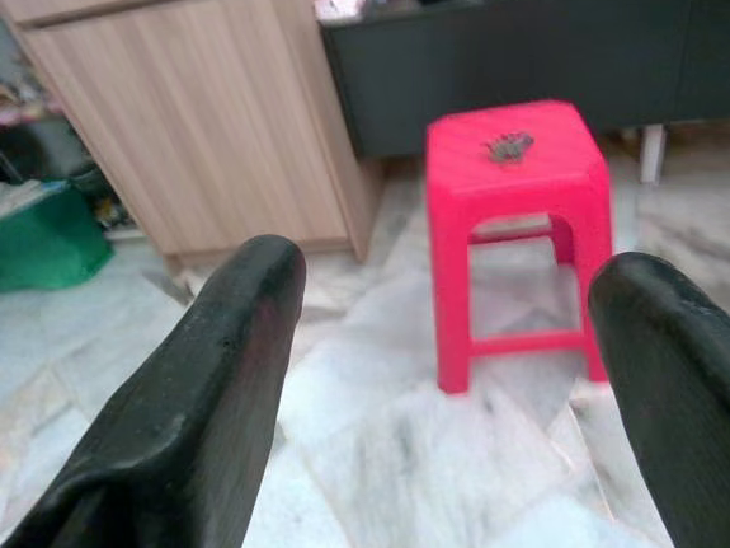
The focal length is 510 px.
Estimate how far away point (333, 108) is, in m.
1.195
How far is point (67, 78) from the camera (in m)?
1.084
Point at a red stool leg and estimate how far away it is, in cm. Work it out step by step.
Location: (450, 242)
Edge pixels: (434, 305), (469, 304)
Apparent span = √((469 − 434)² + (305 − 304)²) = 35 px
Actual span ≈ 5.9 cm
Depth = focal length × actual span ÷ apparent span = 510 × 5.9 ÷ 35 = 86.0 cm
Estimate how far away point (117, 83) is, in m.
1.082
